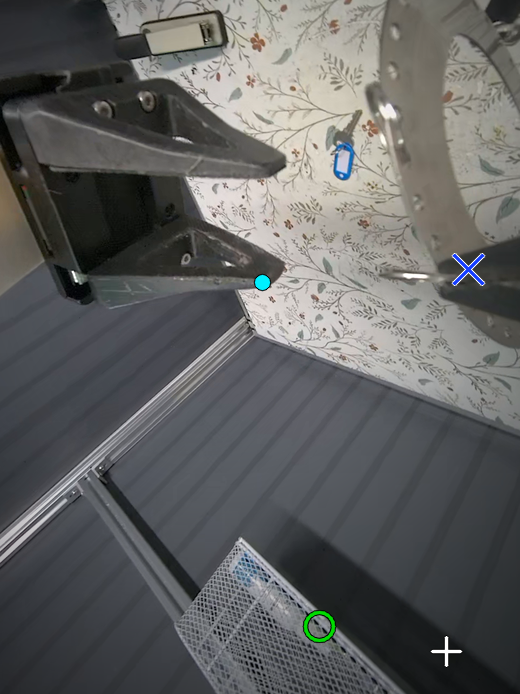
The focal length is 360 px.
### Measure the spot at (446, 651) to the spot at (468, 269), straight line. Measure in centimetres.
55

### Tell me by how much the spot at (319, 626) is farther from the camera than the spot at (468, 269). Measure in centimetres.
34

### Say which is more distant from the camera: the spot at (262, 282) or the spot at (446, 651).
spot at (446, 651)

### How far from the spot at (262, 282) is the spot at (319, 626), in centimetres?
41

